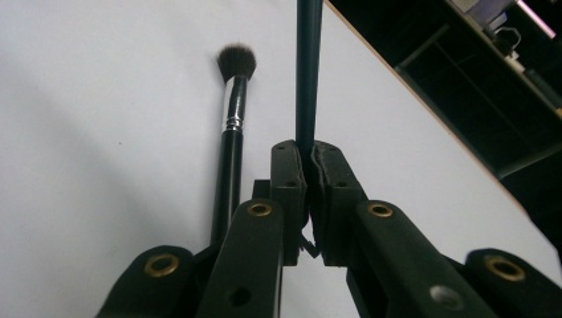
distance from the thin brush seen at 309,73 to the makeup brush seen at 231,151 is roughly 0.08 m
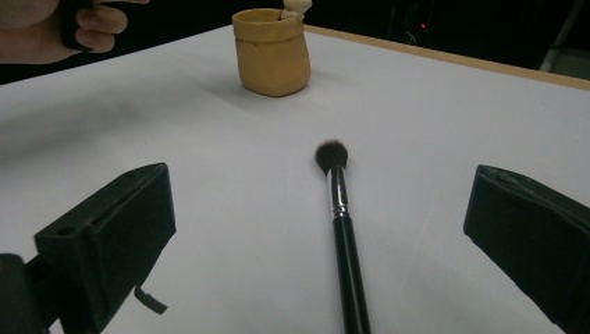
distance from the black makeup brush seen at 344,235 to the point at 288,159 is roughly 0.10 m
